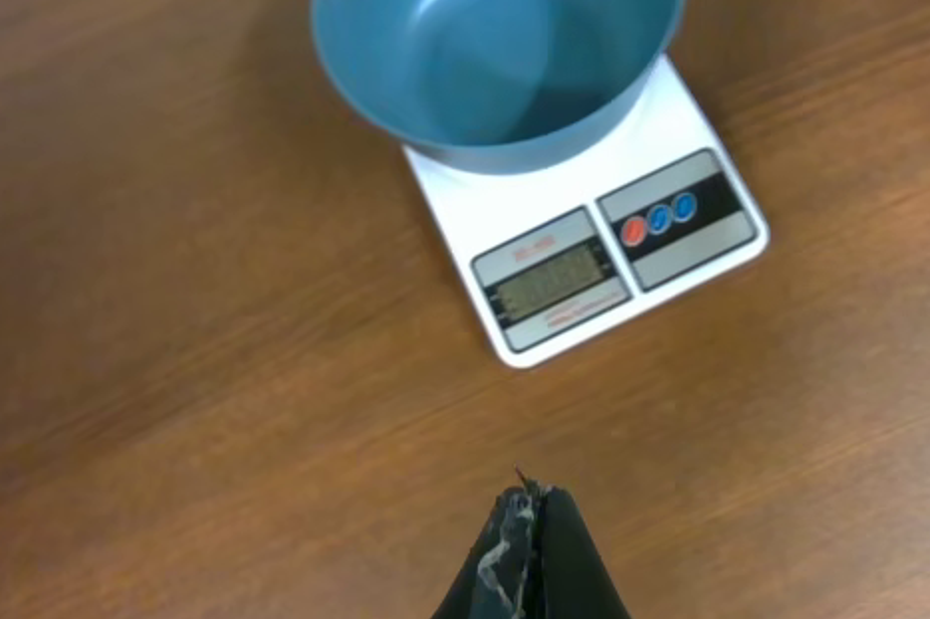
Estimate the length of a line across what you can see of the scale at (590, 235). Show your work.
True span: about 15.4 cm
Edges: (456, 263), (720, 143)
Span in pixels = sqrt((720 - 456)^2 + (263 - 143)^2) = 290 px
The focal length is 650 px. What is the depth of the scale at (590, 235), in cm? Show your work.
Distance from the camera = focal length * true span / span in pixels = 650 * 15.4 / 290 = 34.5 cm
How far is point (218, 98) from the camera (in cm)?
40.8
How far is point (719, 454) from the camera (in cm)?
32.0
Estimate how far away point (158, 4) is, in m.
0.43
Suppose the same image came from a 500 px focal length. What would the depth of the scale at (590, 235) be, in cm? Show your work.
Distance from the camera = focal length * true span / span in pixels = 500 * 15.4 / 290 = 26.6 cm
